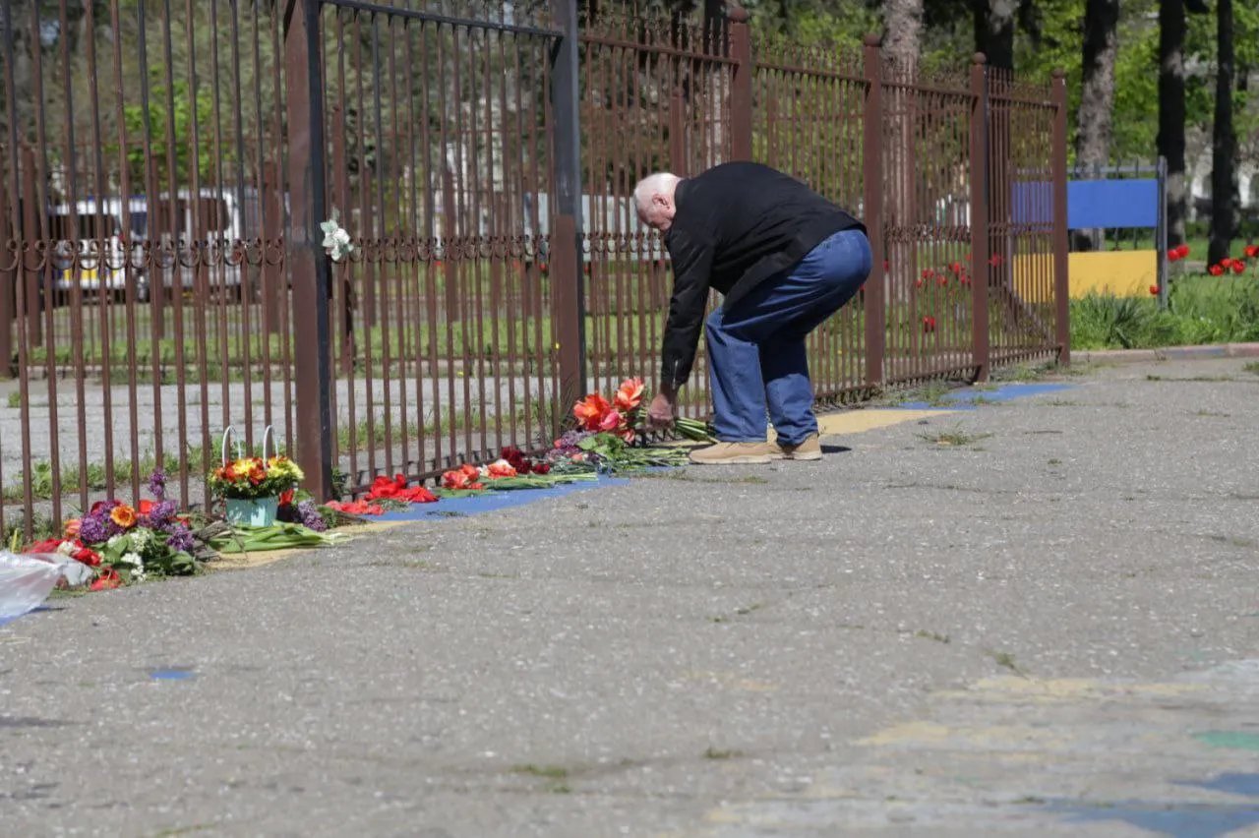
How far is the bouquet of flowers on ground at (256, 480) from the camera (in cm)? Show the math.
Endpoints: (208, 479), (303, 477)
True span ≈ 38.2 cm
Span in pixels = √((303 - 208)² + (479 - 477)²) = 95 px
Focal length ≈ 3950 px
Distance from the camera = focal length × true span / span in pixels = 3950 × 38.2 / 95 = 1588.3 cm
